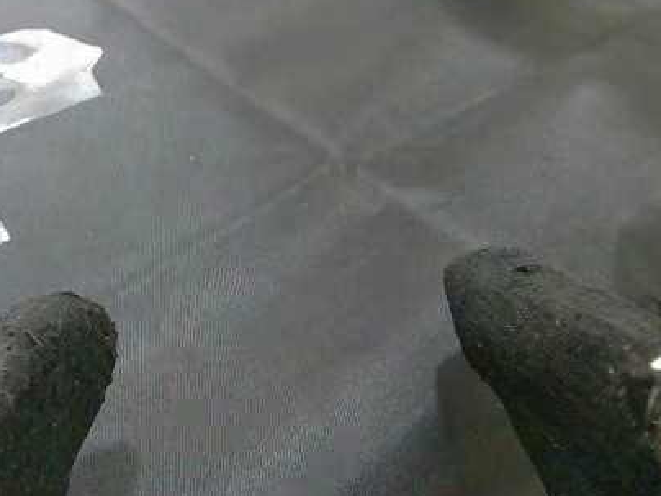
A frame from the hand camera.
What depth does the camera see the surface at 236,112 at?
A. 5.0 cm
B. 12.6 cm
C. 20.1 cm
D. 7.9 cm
C.
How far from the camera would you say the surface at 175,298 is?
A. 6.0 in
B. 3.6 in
A.
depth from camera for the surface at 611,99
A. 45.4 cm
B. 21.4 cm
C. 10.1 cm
B.
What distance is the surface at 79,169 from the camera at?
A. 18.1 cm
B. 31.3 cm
A.
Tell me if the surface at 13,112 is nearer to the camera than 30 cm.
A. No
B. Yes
B.
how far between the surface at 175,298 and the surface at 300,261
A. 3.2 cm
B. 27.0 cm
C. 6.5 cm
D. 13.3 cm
A.
